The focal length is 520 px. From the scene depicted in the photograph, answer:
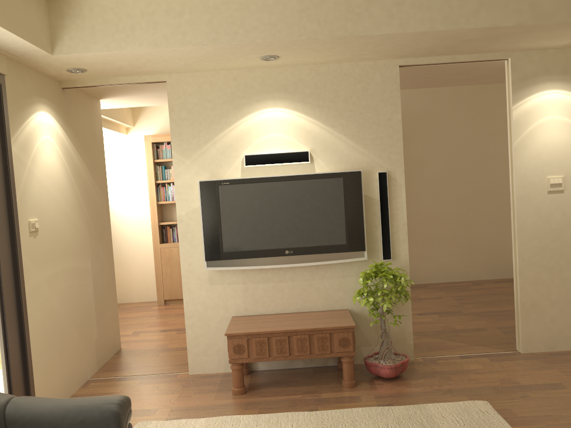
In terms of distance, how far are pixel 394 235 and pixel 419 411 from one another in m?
1.50

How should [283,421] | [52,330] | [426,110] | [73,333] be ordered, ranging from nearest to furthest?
[283,421] → [52,330] → [73,333] → [426,110]

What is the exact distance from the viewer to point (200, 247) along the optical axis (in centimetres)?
447

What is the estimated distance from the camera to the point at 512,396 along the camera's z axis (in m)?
3.65

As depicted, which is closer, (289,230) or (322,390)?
(322,390)

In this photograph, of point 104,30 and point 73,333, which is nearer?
point 104,30

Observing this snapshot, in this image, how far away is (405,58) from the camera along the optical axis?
4375 mm

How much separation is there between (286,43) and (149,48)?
37.5 inches

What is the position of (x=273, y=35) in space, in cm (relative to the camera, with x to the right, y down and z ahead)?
(-8, -124, 360)

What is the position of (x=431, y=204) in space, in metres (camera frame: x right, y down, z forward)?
(2.17, -0.14, 7.68)

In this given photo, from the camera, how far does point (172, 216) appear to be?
7715 mm

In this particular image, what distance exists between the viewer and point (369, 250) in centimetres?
447

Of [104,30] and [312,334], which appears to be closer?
[104,30]

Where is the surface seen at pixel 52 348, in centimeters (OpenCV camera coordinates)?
(-177, 103, 396)

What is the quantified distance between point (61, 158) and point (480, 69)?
12.9ft

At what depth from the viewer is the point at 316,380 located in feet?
13.8

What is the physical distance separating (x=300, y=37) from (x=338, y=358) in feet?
8.66

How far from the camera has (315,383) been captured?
4.15 m

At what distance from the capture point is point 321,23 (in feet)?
11.8

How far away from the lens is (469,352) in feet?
15.2

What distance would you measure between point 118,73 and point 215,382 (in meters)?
2.67

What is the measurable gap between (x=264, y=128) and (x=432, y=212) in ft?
13.4

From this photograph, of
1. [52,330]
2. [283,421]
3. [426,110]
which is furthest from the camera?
[426,110]
